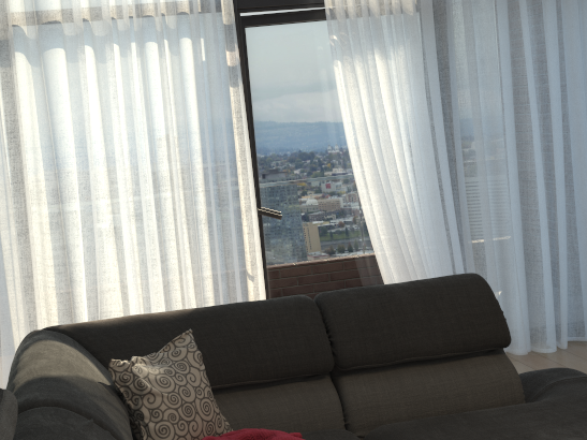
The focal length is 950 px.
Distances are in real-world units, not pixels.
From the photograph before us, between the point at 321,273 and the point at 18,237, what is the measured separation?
5.64ft

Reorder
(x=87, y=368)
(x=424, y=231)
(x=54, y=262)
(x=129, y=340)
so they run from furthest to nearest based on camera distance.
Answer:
(x=424, y=231), (x=54, y=262), (x=129, y=340), (x=87, y=368)

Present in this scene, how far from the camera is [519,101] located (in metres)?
5.18

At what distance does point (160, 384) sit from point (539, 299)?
2.89 metres

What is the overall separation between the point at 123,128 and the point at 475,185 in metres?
1.90

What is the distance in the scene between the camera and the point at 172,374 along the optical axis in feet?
9.74

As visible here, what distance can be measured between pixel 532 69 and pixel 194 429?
3.07m

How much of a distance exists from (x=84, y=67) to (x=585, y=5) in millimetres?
2698

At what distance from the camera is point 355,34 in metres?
4.85

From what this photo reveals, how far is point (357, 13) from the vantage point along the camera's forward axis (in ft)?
16.0

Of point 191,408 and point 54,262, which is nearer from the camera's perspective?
point 191,408

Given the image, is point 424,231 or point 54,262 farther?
point 424,231

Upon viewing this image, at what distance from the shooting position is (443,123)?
5.02m

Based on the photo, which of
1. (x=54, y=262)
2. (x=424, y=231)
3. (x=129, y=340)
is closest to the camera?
(x=129, y=340)

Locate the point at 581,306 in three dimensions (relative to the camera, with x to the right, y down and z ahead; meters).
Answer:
(1.60, 0.48, 5.41)

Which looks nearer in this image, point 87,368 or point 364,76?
point 87,368

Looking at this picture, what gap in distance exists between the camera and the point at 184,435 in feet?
9.43

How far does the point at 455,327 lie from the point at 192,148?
2.01 metres

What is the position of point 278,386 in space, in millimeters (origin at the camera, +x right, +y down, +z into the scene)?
(-52, 564, 3248)

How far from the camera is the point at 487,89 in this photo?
16.7ft

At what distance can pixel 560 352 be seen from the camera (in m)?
5.29

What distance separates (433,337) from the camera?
3.35 meters

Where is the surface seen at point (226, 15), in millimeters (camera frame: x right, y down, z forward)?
(-334, -1025, 4727)
